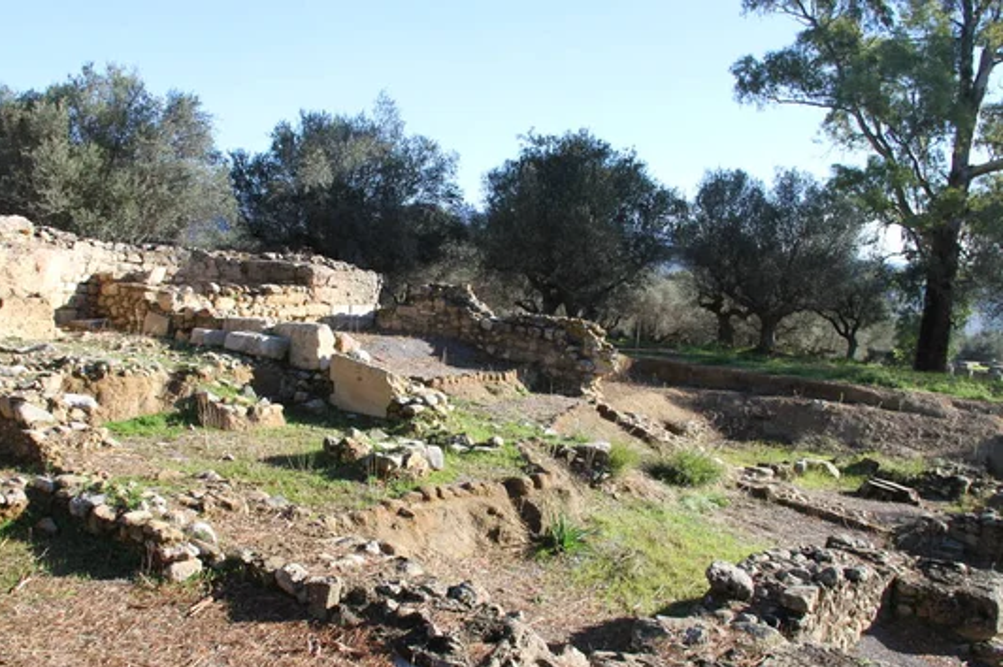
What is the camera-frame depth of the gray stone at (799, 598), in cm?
636.5
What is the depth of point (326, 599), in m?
5.102
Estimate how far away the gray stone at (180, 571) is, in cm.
542.2
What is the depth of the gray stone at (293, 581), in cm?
529.3
